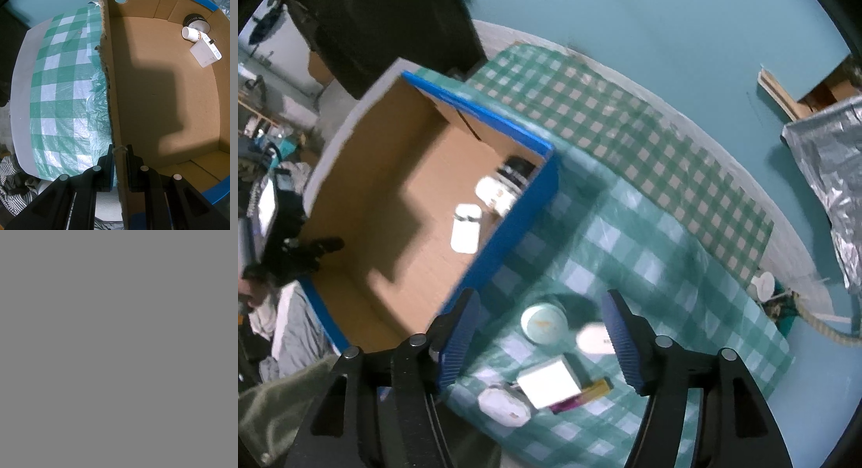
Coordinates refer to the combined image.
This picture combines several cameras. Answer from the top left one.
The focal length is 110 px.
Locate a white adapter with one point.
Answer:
[205, 53]

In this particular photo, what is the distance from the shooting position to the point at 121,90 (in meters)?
0.157

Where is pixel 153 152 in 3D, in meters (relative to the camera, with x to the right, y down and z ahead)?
(0.062, 0.059, 0.158)

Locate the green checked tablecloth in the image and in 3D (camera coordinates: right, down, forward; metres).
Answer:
(61, 99), at (-0.088, -0.027, 0.163)

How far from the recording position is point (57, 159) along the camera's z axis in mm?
164

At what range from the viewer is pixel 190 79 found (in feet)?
0.504

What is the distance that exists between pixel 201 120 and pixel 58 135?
0.257 m

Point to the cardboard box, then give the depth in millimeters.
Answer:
(164, 99), 156 millimeters

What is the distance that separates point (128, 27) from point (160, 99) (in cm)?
15.1

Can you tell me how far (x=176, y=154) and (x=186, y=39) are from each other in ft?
0.781

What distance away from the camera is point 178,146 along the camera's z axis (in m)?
0.156

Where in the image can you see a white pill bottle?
[191, 34]

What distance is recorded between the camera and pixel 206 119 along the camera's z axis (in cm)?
15.3

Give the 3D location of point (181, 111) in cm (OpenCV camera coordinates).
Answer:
(11.0, -0.7, 15.5)

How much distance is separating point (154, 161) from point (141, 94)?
0.359 feet

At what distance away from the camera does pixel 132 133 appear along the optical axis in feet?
0.518

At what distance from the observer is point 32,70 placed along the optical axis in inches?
6.45

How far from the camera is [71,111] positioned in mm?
162
